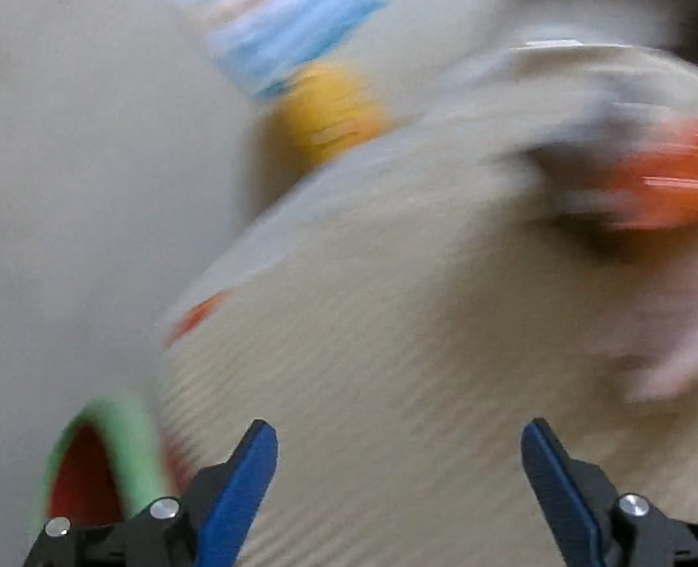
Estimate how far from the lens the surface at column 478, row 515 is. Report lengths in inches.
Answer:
6.5in
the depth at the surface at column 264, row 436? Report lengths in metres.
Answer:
0.108m
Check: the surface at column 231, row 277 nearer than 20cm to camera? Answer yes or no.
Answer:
no
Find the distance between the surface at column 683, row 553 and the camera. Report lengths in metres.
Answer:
0.046m
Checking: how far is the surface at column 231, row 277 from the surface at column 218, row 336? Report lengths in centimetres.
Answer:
5.6cm
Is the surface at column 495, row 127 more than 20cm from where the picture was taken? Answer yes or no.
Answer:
yes
